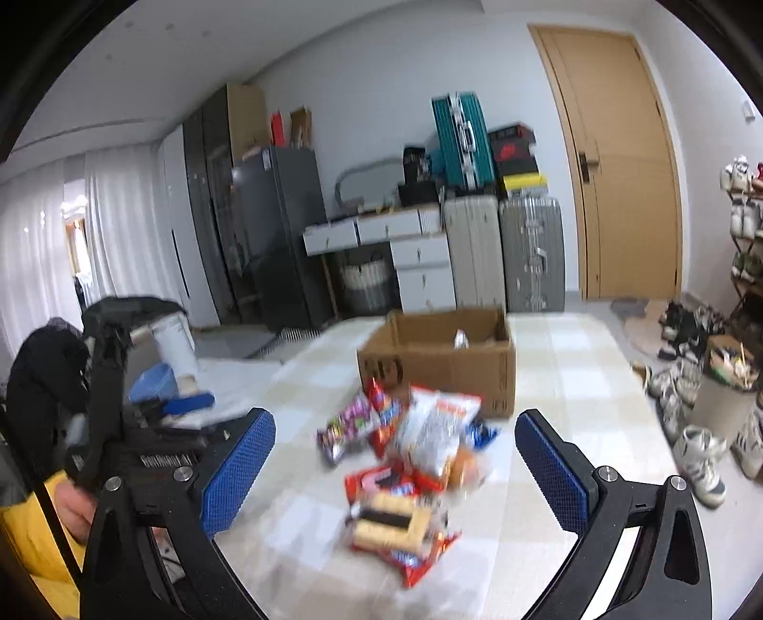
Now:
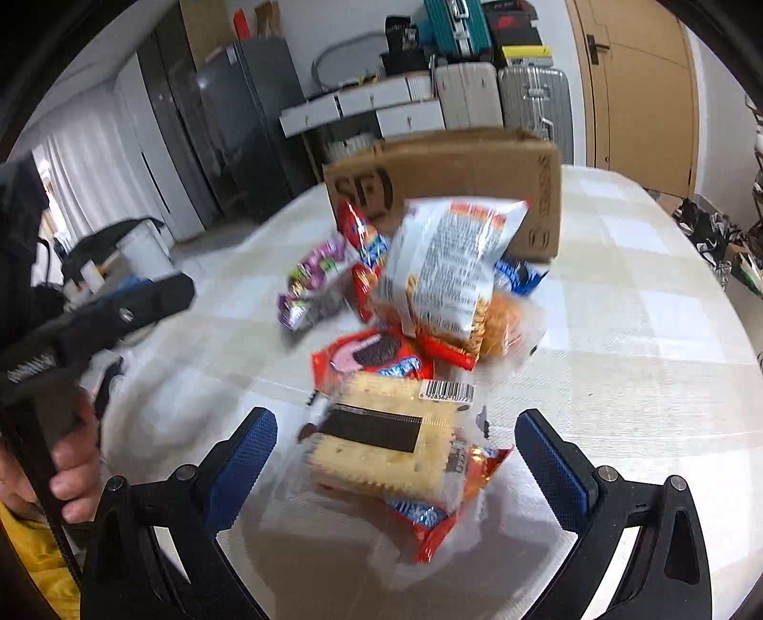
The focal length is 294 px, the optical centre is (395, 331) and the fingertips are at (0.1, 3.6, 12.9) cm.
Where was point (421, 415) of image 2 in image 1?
[412, 513]
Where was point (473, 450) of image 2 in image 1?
[438, 533]
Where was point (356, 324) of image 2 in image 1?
[374, 460]
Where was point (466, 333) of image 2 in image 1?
[439, 473]
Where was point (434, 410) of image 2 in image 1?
[419, 511]
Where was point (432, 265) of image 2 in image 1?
[423, 436]
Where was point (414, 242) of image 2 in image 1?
[414, 424]
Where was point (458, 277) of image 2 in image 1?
[437, 444]
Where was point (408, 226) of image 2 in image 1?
[411, 413]
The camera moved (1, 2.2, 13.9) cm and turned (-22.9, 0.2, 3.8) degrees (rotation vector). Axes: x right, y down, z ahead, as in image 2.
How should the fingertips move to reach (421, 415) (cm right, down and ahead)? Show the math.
In image 1: (412, 513)
Lens distortion: too large to triangulate
Depth by eye ≈ 11.8 cm
Right of the camera = (x - centre x) * depth / focal length = (421 - 395) * 11.8 / 294 = 1.0 cm
Down from the camera = (y - centre y) * depth / focal length = (415 - 331) * 11.8 / 294 = 3.4 cm
Offset = (right, down, depth) - fingertips = (1.0, 3.4, 11.8) - (0.1, 3.6, 12.9) = (0.9, -0.2, -1.1) cm
Between the fingers? yes
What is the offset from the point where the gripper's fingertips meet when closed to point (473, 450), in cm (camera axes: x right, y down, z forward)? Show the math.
In image 1: (438, 533)
Lens distortion: too large to triangulate
Depth by eye ≈ 10.9 cm
Right of the camera ≈ 3.2 cm
Down from the camera ≈ 4.8 cm
Offset = (right, down, depth) - fingertips = (3.2, 4.8, 10.9) - (0.1, 3.6, 12.9) = (3.1, 1.2, -2.0) cm
Between the fingers? maybe
